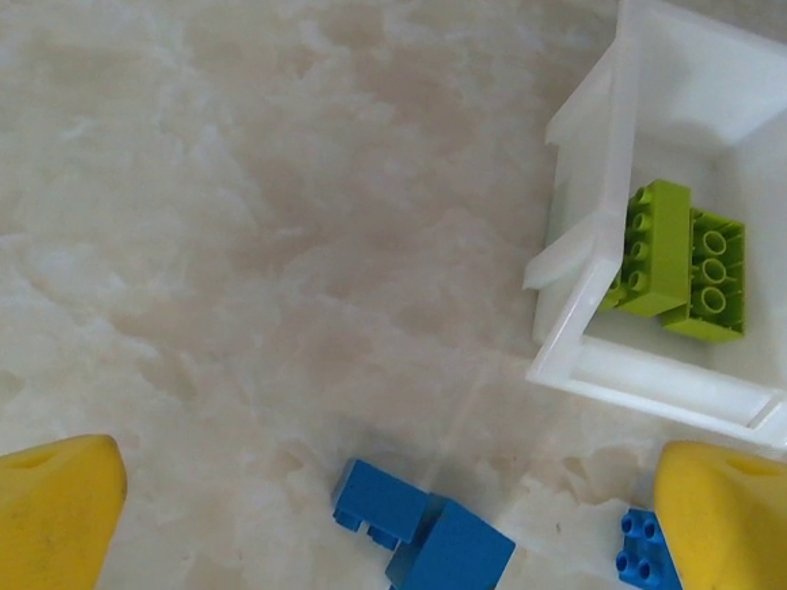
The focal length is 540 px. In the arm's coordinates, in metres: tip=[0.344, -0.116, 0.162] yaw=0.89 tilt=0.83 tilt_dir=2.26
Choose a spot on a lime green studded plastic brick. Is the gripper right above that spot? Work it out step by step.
Lime green studded plastic brick: pixel (711, 318)
Spot straight below the gripper: (312, 467)
Offset right in the image ≈ 0.196 m
Offset up in the image ≈ 0.073 m
Image right, in the arm's axes = (cos(yaw), sin(yaw)) = (cos(0.89), sin(0.89)) = (0.629, 0.777)
Image up, in the arm's axes = (-sin(yaw), cos(yaw)) = (-0.777, 0.629)
Move = offset right × image right + offset up × image up = 0.196 × (0.629, 0.777) + 0.073 × (-0.777, 0.629) = (0.067, 0.198) m
Target = tip + move = (0.344, -0.116) + (0.067, 0.198) = (0.411, 0.082) m
Distance to move = √(0.067² + 0.198²) = 0.209 m
Lined up (within 0.02 m)? 0.209 ≥ 0.02, so no
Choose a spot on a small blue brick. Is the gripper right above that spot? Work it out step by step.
Small blue brick: pixel (371, 497)
Spot straight below the gripper: (312, 467)
Offset right in the image ≈ 0.019 m
Offset up in the image ≈ -0.011 m
Image right, in the arm's axes = (cos(yaw), sin(yaw)) = (cos(0.89), sin(0.89)) = (0.629, 0.777)
Image up, in the arm's axes = (-sin(yaw), cos(yaw)) = (-0.777, 0.629)
Move = offset right × image right + offset up × image up = 0.019 × (0.629, 0.777) + (-0.011) × (-0.777, 0.629) = (0.020, 0.008) m
Target = tip + move = (0.344, -0.116) + (0.020, 0.008) = (0.364, -0.108) m
Distance to move = √(0.020² + 0.008²) = 0.022 m
Lined up (within 0.02 m)? 0.022 ≥ 0.02, so no
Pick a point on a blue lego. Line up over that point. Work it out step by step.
Blue lego: pixel (645, 566)
Spot straight below the gripper: (312, 467)
Offset right in the image ≈ 0.141 m
Offset up in the image ≈ -0.039 m
Image right, in the arm's axes = (cos(yaw), sin(yaw)) = (cos(0.89), sin(0.89)) = (0.629, 0.777)
Image up, in the arm's axes = (-sin(yaw), cos(yaw)) = (-0.777, 0.629)
Move = offset right × image right + offset up × image up = 0.141 × (0.629, 0.777) + (-0.039) × (-0.777, 0.629) = (0.119, 0.085) m
Target = tip + move = (0.344, -0.116) + (0.119, 0.085) = (0.463, -0.031) m
Distance to move = √(0.119² + 0.085²) = 0.146 m
Lined up to begin with (within 0.02 m)? 0.146 ≥ 0.02, so no
